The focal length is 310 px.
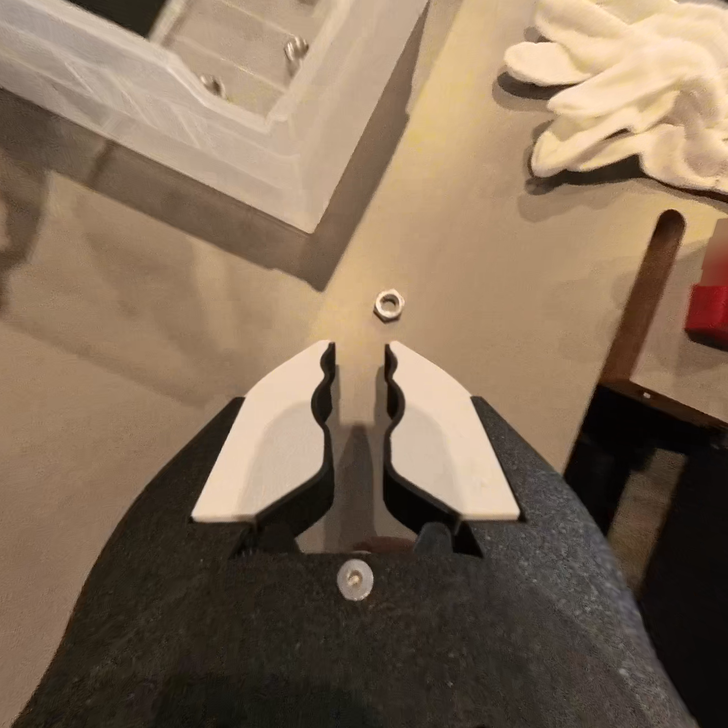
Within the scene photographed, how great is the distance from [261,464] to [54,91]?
212mm

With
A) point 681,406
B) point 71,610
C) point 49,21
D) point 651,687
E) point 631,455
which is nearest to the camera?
point 651,687

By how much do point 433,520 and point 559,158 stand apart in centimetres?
21.0

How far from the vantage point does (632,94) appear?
0.550 ft

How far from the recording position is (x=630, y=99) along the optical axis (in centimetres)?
16.8

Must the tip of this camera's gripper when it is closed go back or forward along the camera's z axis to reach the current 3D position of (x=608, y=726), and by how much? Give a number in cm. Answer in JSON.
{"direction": "back", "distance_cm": 10.7}

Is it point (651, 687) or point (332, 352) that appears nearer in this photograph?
point (651, 687)

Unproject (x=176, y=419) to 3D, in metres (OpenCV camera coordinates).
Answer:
(-0.109, 0.032, 0.177)

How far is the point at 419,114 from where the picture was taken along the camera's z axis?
0.640 feet

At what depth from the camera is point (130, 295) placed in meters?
0.179

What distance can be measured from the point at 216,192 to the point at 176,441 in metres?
0.151

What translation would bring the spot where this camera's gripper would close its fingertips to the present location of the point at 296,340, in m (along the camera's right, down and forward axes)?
(-0.039, -0.006, 0.040)

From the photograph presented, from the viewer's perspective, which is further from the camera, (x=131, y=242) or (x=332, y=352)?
(x=131, y=242)

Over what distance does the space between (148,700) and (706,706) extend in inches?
11.61

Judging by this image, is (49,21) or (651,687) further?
(49,21)

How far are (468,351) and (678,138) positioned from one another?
0.181 meters

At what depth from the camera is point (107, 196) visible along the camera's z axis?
181mm

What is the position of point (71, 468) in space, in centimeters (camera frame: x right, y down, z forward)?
(-16.5, 5.9, 17.2)

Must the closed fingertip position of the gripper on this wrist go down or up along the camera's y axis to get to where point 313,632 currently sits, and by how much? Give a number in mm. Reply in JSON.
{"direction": "down", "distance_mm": 47}

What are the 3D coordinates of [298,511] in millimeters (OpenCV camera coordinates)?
(-15, 34, 69)

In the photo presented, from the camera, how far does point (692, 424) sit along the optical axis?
0.215 m

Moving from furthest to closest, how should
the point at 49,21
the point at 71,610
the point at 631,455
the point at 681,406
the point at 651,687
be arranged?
1. the point at 631,455
2. the point at 681,406
3. the point at 71,610
4. the point at 49,21
5. the point at 651,687

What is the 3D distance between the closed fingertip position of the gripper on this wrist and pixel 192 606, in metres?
0.110

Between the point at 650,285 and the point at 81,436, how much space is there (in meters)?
0.359

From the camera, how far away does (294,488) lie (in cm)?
6.8

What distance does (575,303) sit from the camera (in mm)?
195

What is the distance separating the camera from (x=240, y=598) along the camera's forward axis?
48mm
